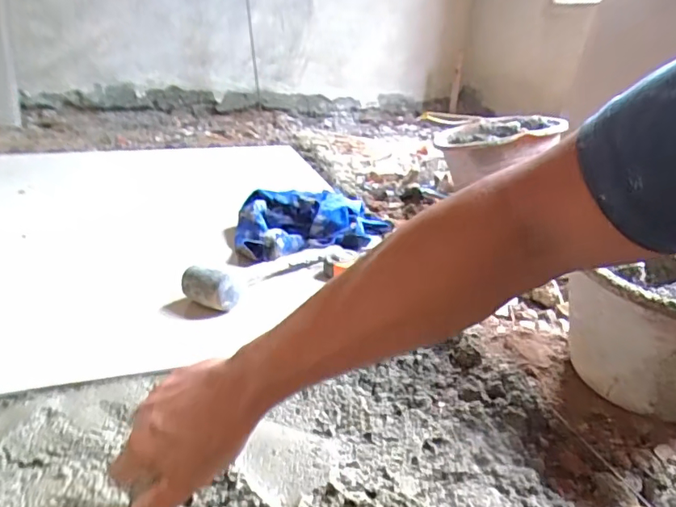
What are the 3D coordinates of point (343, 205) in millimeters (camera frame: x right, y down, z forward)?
(11, -91, 934)

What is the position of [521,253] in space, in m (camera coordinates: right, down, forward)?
(0.100, 0.000, 0.271)

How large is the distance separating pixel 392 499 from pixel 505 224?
28.9 cm

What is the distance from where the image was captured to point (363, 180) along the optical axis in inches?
57.94

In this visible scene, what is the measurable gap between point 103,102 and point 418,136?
1.44 metres

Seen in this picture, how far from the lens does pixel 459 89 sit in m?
2.29

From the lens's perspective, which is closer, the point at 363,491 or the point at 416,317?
the point at 416,317

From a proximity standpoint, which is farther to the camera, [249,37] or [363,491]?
[249,37]

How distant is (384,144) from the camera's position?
81.31 inches

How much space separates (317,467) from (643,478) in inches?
13.20

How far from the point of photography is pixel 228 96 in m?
2.48

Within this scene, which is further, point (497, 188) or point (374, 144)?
point (374, 144)

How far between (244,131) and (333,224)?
140.9cm

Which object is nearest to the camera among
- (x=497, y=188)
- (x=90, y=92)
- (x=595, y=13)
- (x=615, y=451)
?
(x=497, y=188)

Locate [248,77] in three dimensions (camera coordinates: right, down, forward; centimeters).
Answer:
(-44.6, -87.9, 246.8)

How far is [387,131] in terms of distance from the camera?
2264mm

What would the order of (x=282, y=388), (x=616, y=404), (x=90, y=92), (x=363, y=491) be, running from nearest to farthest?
1. (x=282, y=388)
2. (x=363, y=491)
3. (x=616, y=404)
4. (x=90, y=92)

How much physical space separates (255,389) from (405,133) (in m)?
2.10

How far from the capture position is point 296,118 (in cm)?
247.9

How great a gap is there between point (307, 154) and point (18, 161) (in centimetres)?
86.3

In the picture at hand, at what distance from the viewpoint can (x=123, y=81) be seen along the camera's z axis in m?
2.25

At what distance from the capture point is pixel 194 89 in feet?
7.64

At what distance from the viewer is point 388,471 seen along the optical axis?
47.4 centimetres
